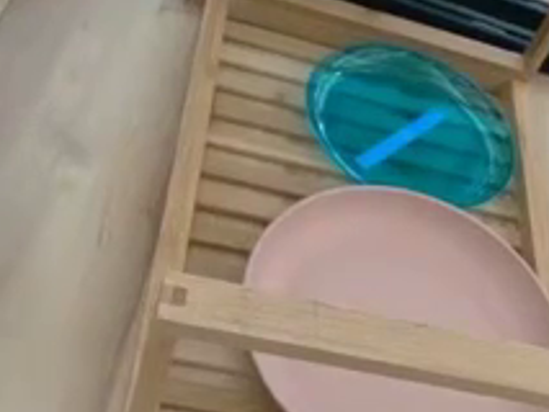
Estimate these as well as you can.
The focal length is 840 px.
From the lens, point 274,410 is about 43.8 cm away.
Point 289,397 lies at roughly 43.4 cm from the camera.
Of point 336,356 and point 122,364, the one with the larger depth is point 122,364.
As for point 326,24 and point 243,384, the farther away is point 326,24.
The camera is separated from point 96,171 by 52.1 cm.
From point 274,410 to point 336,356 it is 17.2 cm.
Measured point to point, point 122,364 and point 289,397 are 8.9 cm apart.
